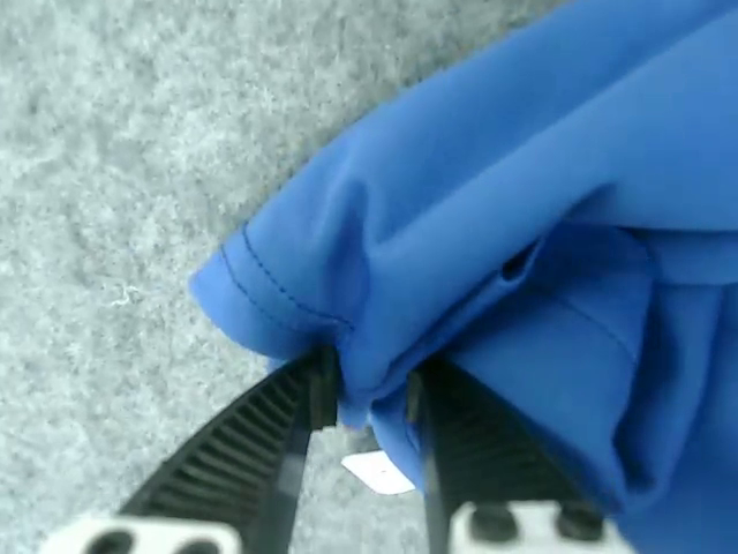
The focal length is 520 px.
Please tell me the depth of pixel x=631, y=359 as seen from the camera.
Answer:
about 119 mm
What's the depth of pixel x=604, y=284 in this frame?
Answer:
about 123 mm
is pixel x=248, y=470 closer than 50 mm to the camera
Answer yes or no.
Answer:
no
What's the distance to pixel x=625, y=282 from the camera position?
Answer:
about 123 mm
